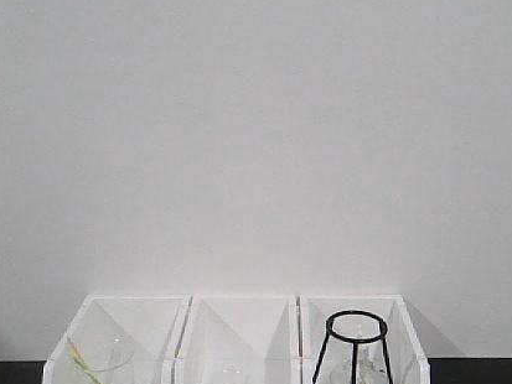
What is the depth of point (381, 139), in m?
0.82
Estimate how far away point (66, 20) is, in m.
0.76
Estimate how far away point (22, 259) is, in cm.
89.4
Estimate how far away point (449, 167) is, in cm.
84.0
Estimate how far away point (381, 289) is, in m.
0.91
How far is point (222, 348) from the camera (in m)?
0.94
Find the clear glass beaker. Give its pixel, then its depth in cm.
(109, 357), 92.5 cm
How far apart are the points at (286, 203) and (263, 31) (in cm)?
22.7
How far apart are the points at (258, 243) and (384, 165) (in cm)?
20.9
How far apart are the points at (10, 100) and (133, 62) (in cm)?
17.1
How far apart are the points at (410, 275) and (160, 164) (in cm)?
39.3
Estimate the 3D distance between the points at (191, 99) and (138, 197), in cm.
15.5
